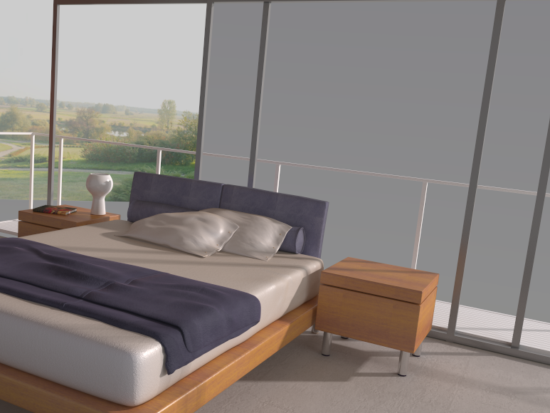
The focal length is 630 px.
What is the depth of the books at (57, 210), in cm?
531.4
